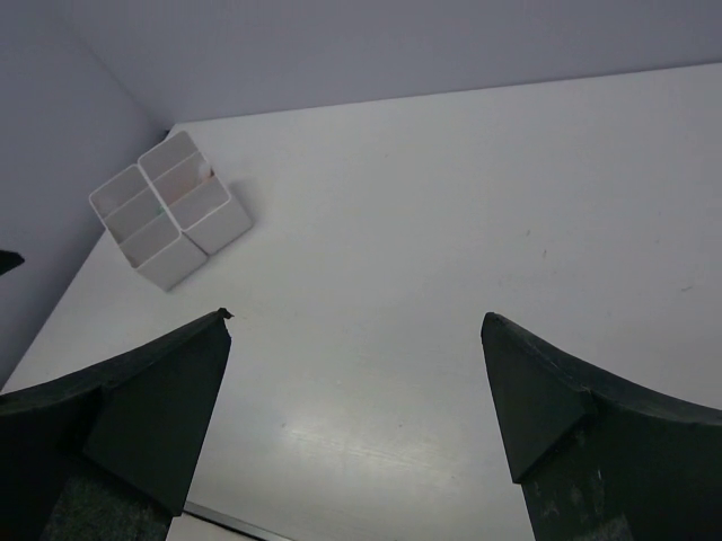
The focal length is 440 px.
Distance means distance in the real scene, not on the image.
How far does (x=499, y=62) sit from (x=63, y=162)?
2.713 ft

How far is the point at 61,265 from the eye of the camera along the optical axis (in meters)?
0.858

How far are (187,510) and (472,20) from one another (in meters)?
0.754

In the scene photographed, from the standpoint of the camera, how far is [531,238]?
553 millimetres

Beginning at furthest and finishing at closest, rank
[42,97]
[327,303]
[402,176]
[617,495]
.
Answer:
[42,97] → [402,176] → [327,303] → [617,495]

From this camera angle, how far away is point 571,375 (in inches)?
3.56

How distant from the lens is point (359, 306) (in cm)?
58.6

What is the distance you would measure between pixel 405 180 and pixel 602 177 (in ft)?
0.890

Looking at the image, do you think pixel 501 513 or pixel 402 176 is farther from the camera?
pixel 402 176

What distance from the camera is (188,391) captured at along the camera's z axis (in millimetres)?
118

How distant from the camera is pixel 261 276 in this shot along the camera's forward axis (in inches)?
26.50

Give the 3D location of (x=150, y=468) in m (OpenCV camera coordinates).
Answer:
(-0.049, 0.045, 0.098)

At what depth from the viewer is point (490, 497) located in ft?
1.378

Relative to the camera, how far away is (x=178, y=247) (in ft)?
2.239

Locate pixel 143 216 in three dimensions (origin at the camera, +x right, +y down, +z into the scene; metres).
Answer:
(-0.374, -0.083, 0.725)

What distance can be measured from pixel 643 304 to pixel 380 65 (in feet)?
1.802

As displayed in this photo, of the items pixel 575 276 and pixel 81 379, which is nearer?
pixel 81 379

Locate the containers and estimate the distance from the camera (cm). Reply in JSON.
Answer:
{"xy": [170, 207], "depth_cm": 68.9}
